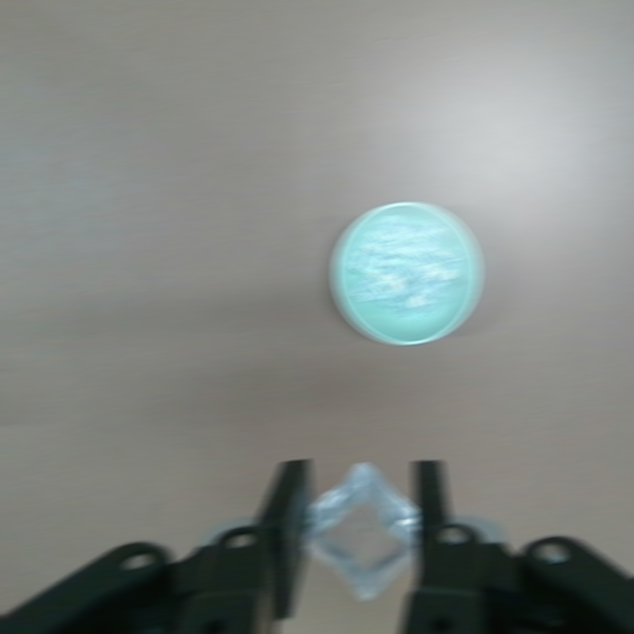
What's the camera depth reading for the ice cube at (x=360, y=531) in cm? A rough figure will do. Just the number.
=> 18
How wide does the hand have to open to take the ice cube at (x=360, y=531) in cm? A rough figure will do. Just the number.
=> 3
